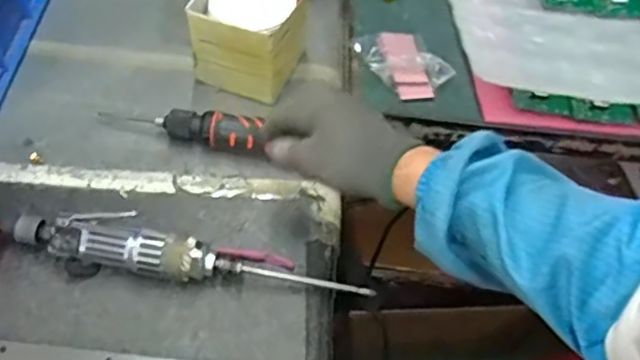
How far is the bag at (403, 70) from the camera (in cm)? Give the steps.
Opposite edges: (365, 35), (434, 97)
Actual span parallel to the image plane ≈ 11.5 cm
Apparent span = sqrt((434 - 365)^2 + (97 - 35)^2) = 93 px
Focal length ≈ 600 px
Depth = focal length * actual span / apparent span = 600 * 11.5 / 93 = 74.2 cm
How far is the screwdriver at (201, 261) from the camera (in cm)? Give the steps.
Opposite edges: (13, 227), (375, 293)
Actual span parallel to the image plane ≈ 34.4 cm
Apparent span = sqrt((375 - 13)^2 + (293 - 227)^2) = 368 px
Depth = focal length * actual span / apparent span = 600 * 34.4 / 368 = 56.1 cm
